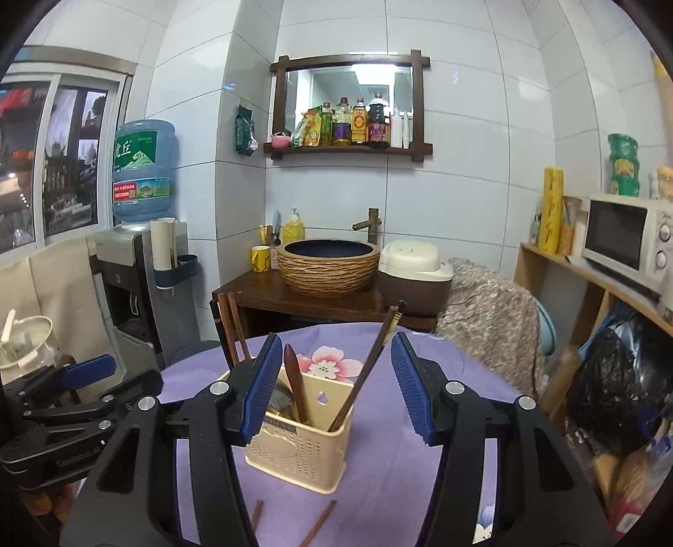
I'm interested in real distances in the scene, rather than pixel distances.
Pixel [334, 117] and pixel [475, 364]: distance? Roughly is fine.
106 cm.
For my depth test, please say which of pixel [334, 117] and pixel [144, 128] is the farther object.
Pixel [334, 117].
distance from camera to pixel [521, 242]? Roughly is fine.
102 cm.
